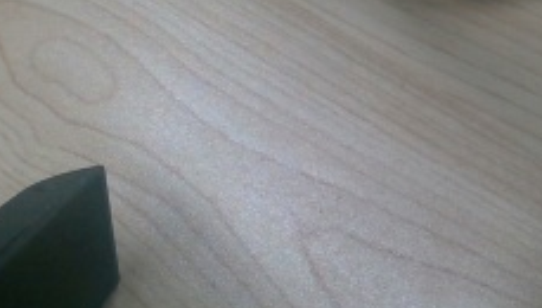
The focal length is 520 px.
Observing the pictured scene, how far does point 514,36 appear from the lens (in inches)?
4.17

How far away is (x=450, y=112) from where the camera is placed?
0.100 m

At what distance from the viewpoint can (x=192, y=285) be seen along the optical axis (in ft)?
0.299

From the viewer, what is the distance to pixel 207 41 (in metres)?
0.113

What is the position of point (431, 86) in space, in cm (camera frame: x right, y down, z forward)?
(3.3, -1.4, 10.3)

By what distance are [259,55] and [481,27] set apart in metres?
0.048

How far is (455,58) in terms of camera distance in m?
0.105

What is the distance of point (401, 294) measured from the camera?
87 millimetres

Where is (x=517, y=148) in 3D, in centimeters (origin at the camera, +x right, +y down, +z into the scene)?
(4.8, -0.1, 9.6)

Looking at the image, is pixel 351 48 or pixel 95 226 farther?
pixel 351 48

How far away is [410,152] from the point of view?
0.320 ft

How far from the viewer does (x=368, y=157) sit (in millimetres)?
98

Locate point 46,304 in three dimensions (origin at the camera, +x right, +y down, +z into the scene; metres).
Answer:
(-0.028, 0.019, 0.066)

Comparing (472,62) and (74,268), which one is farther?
(472,62)

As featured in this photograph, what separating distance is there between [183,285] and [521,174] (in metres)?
0.065

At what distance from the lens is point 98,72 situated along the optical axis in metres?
0.112

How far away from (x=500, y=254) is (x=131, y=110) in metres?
0.076

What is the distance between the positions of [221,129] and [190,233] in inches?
0.85

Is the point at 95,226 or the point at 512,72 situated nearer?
the point at 95,226
